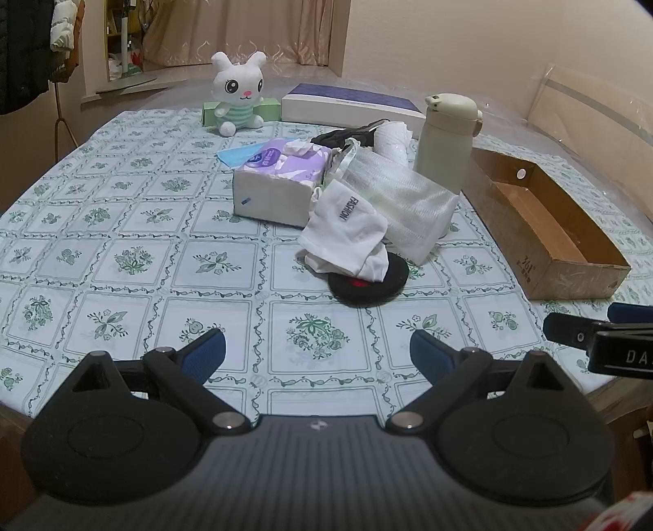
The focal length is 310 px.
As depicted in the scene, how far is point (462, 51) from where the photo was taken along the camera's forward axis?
122.1 cm

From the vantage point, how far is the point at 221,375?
221mm

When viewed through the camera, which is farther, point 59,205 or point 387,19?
point 387,19

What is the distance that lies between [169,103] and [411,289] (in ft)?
2.953

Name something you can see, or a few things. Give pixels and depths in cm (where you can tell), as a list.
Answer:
- counter [123,262]: 29.3 cm
- translucent mesh pouch [402,204]
- white sock [347,233]: 30.7 cm
- plush rabbit [239,94]: 54.9 cm
- green carton [269,110]: 67.4 cm

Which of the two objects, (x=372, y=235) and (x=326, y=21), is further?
(x=326, y=21)

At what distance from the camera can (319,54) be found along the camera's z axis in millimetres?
1778

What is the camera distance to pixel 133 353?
0.220 metres

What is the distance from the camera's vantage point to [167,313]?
0.255m

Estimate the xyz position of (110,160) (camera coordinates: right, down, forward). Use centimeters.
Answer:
(-41.2, -19.6, 47.7)

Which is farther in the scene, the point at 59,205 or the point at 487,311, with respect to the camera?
the point at 59,205

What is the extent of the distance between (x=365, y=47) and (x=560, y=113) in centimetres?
118.5

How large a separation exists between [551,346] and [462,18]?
66.04 inches

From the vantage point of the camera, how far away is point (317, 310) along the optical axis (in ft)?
0.916

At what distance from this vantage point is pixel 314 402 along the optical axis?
8.40 inches

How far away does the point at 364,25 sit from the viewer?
115.0 cm

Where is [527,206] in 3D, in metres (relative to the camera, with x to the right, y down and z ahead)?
(0.413, -0.105, 0.493)

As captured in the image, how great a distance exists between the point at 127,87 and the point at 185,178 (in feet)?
4.451
